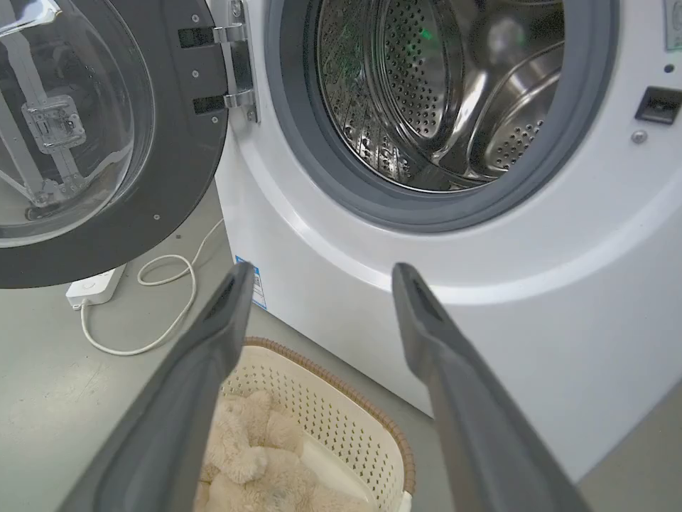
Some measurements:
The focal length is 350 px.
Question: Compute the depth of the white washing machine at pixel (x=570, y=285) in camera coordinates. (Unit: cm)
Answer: 30.3 cm.

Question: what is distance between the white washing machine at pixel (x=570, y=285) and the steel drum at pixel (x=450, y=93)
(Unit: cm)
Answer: 47.7 cm.

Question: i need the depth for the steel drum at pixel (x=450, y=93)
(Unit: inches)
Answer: 25.7 in.

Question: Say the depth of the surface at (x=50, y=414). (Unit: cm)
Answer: 54.1 cm.

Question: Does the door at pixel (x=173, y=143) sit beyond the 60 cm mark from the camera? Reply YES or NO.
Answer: NO.

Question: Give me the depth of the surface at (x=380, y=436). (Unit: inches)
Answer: 15.8 in.

